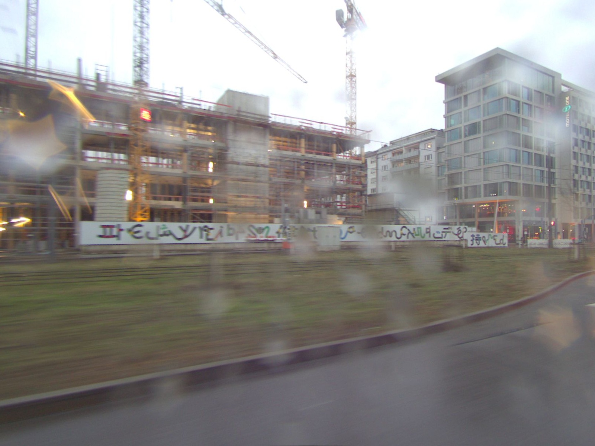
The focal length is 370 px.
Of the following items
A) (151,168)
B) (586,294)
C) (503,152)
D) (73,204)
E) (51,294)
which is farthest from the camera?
(503,152)

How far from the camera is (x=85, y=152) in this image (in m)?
39.8

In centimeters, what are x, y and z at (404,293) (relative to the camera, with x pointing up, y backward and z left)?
(-148, -793, -234)

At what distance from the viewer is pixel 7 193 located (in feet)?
120

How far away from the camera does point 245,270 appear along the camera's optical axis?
14166mm

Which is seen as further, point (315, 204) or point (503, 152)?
point (503, 152)

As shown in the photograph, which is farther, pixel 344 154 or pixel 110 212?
pixel 344 154

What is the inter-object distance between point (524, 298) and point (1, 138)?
53.3m

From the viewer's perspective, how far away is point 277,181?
51.1 meters

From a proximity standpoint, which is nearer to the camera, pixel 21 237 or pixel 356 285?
pixel 356 285

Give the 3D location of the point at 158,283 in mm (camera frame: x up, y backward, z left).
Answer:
(-1678, -10814, 4042)

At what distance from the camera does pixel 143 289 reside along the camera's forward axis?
29.6 ft

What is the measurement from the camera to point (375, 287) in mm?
8830

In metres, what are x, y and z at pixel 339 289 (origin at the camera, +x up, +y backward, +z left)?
(-1.48, -8.44, -0.97)

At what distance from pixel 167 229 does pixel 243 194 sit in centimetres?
1313

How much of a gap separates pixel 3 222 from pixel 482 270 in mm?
40515

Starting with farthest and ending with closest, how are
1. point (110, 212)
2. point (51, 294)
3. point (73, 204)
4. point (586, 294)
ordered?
point (73, 204) → point (110, 212) → point (51, 294) → point (586, 294)

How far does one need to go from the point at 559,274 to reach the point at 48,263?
21.2 metres

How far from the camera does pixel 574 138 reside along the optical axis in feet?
250

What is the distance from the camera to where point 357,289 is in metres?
8.47

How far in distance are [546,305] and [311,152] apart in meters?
47.5

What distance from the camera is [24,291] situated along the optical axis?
31.2ft

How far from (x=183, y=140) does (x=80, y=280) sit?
116 ft
